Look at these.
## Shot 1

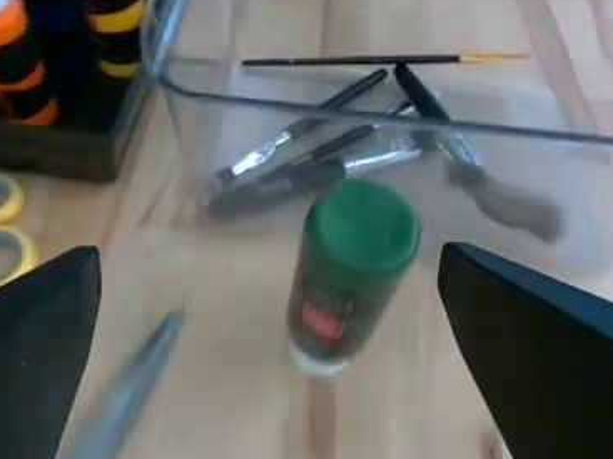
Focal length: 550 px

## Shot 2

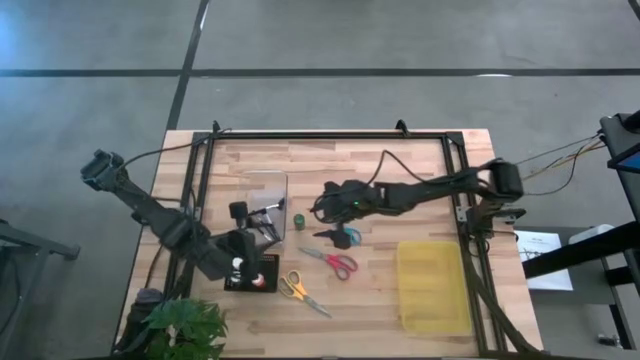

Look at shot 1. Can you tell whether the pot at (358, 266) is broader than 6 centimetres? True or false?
false

